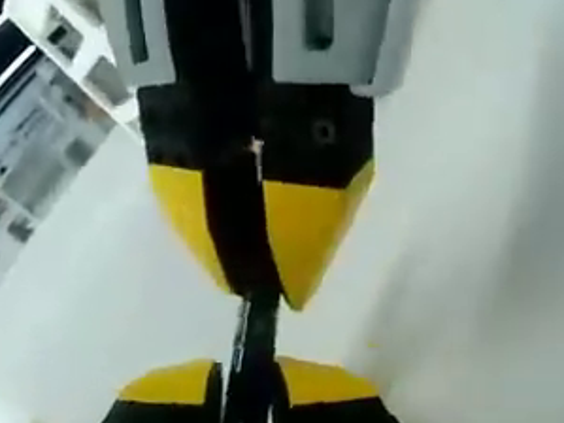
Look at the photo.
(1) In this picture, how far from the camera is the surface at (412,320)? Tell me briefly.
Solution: About 14.2 centimetres.
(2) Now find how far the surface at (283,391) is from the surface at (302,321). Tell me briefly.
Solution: Somewhere around 11.3 centimetres.
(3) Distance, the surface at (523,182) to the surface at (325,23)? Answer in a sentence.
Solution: The distance is about 10.9 centimetres.
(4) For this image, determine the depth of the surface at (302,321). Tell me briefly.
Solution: Maybe 20.1 centimetres.
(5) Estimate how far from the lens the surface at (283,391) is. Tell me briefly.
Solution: 8.9 centimetres or so.
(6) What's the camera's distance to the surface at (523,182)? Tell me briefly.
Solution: Roughly 13.6 centimetres from the viewpoint.
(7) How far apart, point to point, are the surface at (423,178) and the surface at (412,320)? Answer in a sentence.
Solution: My estimate is 8.4 centimetres.
